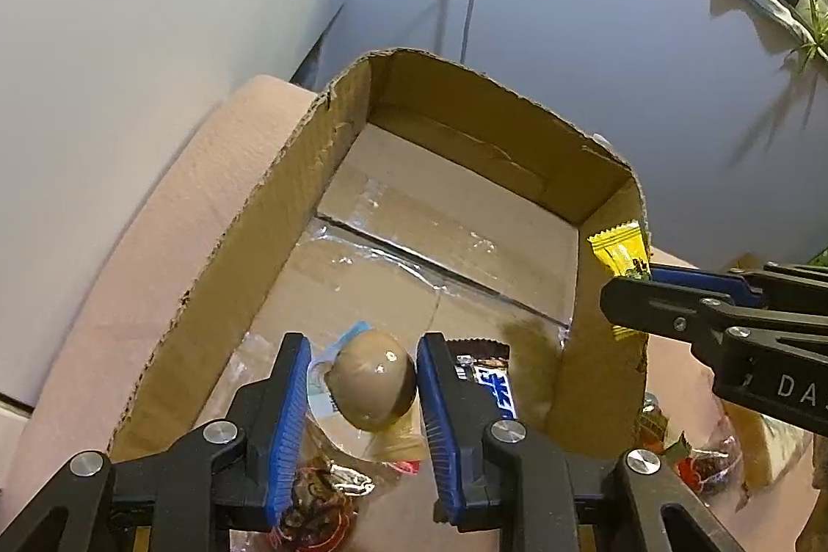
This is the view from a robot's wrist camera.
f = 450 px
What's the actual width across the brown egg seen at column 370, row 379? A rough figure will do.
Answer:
I'd say 0.02 m.
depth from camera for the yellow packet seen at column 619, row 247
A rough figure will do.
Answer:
The depth is 0.16 m.
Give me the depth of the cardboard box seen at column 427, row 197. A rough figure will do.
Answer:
Somewhere near 0.25 m.
